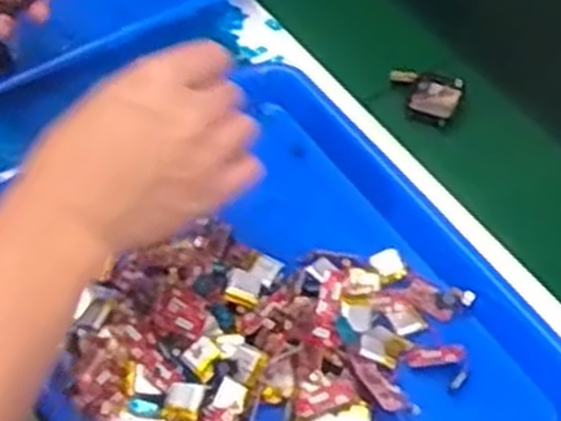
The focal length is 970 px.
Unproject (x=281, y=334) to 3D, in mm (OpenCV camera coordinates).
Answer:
(1, 67, 523)

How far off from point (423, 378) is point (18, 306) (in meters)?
0.22

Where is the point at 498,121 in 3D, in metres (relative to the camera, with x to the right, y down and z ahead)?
(0.152, -0.062, 0.672)

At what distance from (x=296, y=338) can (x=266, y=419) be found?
4.5 cm

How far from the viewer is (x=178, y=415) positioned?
50.7 centimetres

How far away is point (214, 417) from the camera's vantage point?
0.51 metres

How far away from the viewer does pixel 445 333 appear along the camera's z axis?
1.786 ft

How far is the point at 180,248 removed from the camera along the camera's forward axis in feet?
1.90

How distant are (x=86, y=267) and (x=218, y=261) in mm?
133

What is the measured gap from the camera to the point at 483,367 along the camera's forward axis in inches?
20.74

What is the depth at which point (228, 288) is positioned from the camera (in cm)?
54.8

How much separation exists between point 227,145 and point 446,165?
0.21 metres

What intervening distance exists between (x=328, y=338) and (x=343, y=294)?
29 millimetres

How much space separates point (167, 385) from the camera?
519mm

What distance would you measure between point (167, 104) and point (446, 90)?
277 mm

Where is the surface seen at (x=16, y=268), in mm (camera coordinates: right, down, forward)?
(-116, 26, 438)

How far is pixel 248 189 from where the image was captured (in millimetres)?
673

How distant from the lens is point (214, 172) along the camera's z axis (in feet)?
1.58
